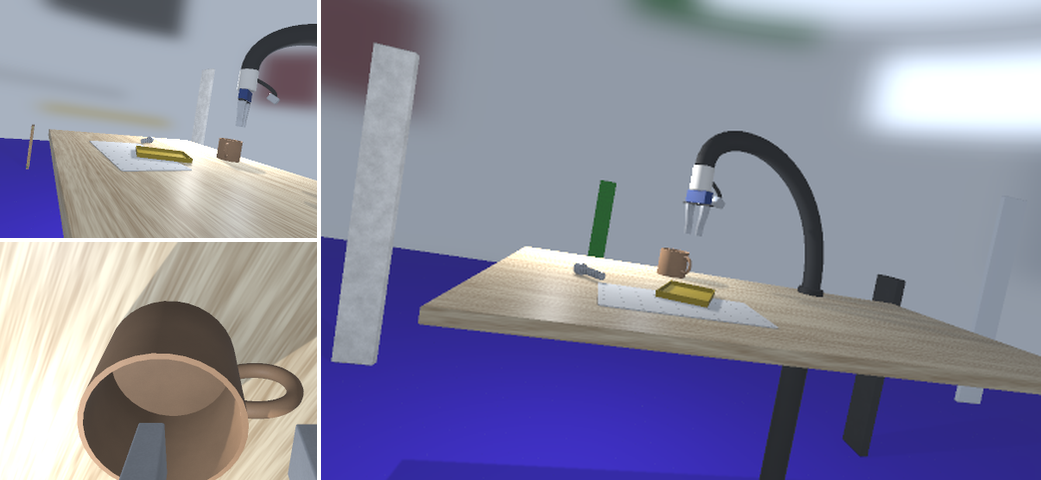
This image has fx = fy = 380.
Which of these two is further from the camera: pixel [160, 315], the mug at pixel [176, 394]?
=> mug at pixel [176, 394]
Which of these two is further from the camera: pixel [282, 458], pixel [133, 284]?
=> pixel [282, 458]
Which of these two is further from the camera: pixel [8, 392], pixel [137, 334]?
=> pixel [8, 392]
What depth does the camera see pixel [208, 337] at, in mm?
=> 215
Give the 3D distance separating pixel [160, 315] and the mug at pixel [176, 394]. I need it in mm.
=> 73
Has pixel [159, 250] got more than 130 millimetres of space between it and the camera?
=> yep
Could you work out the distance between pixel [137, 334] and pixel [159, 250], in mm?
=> 62
